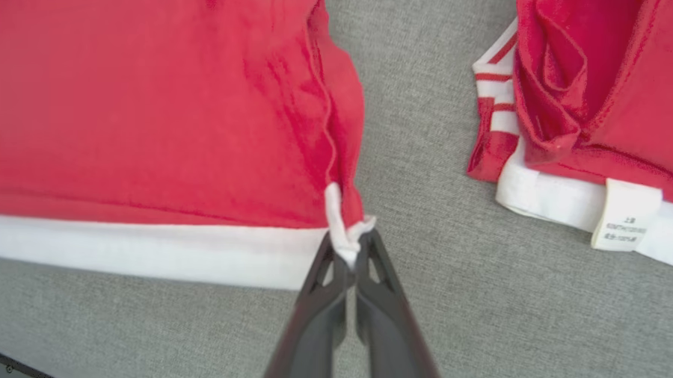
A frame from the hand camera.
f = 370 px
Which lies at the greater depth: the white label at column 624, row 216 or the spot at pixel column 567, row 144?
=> the white label at column 624, row 216
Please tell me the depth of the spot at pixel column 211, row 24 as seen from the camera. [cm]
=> 18.4 centimeters
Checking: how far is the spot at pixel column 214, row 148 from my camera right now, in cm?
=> 17.9 centimeters
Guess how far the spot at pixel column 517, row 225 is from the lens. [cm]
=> 17.7 centimeters
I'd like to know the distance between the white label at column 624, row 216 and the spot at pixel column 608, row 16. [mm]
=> 85 millimeters
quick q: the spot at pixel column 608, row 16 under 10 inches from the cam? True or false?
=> true
